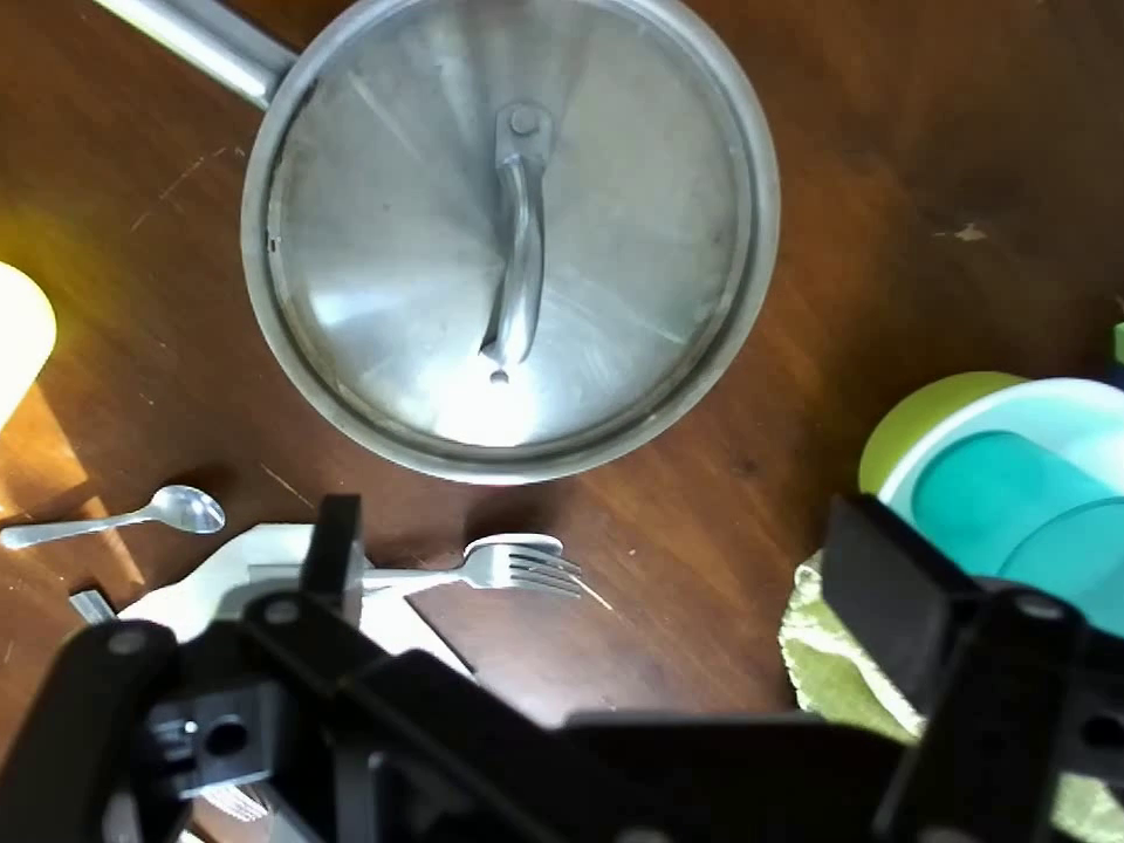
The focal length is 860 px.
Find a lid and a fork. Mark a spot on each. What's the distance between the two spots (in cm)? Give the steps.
Lid: at (408, 211), depth ≈ 30.0 cm
Fork: at (506, 568), depth ≈ 46.8 cm
Gap in the image plane ≈ 16.0 cm
Depth gap = 46.8 - 30.0 = 16.8 cm
Total distance = √(gap in the image plane² + depth gap²) = √(16.0² + 16.8²) = 23.2 cm
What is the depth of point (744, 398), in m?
0.426
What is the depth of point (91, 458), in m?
0.452
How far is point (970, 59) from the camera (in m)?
0.352
